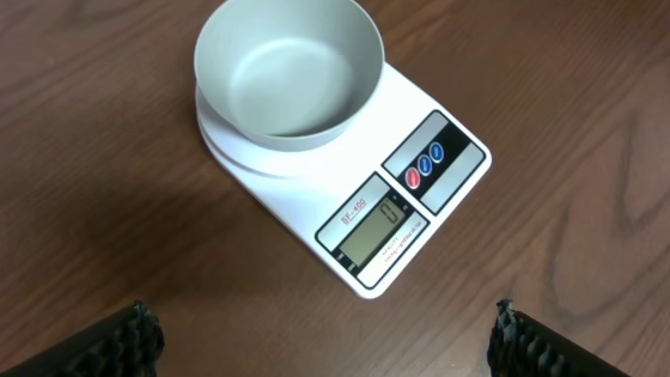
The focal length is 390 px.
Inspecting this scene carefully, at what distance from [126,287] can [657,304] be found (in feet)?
1.27

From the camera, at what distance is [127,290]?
27.2 cm

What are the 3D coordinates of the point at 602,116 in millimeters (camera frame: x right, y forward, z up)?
(232, 338, 62)

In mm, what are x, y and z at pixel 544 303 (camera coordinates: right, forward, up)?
(153, 282, -84)

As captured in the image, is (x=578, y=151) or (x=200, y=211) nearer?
(x=200, y=211)

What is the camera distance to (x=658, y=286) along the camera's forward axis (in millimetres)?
290

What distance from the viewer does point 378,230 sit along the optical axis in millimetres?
278

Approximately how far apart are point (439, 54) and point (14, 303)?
0.39 meters

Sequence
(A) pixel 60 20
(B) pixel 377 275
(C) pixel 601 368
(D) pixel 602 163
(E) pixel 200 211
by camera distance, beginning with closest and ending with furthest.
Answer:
(C) pixel 601 368 → (B) pixel 377 275 → (E) pixel 200 211 → (D) pixel 602 163 → (A) pixel 60 20

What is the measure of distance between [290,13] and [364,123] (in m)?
0.10

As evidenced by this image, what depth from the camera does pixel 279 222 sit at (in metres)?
0.29

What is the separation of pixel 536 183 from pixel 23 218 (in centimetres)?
40.0

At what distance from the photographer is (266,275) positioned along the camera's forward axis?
280mm

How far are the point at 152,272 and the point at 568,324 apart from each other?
0.993 ft

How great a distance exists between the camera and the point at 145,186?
29.9 centimetres

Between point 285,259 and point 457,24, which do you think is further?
point 457,24

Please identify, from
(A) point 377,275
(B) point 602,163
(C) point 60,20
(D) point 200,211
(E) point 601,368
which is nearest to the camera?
(E) point 601,368

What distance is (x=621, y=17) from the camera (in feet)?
1.24

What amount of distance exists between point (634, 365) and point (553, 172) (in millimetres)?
148

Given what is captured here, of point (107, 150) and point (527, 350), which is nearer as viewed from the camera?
point (527, 350)

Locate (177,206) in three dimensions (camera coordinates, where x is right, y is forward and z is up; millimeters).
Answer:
(-120, 295, -14)

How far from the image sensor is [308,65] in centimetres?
29.3

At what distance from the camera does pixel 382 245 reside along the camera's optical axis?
0.903 ft
